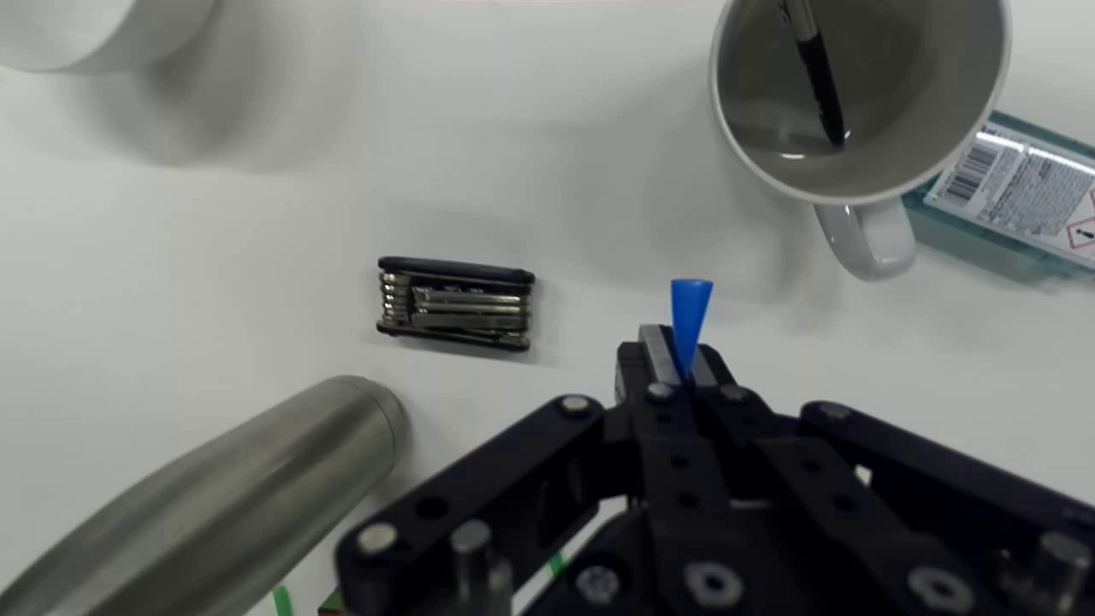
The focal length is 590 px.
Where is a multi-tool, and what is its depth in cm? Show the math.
Location: (458, 302)
Endpoints: (381, 294), (531, 311)
Size in the image = sqrt((531 - 381)^2 + (311 - 294)^2) = 151 px
Actual size: about 8.3 cm
Depth = focal length * actual size / size in the image = 590 * 8.3 / 151 = 32.4 cm
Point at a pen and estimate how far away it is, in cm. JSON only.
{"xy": [831, 125], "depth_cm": 26.2}
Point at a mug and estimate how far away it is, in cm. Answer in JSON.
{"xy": [918, 50], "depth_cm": 23.3}
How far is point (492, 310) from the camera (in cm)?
31.7
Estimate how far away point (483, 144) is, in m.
0.33
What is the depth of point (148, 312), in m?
0.40
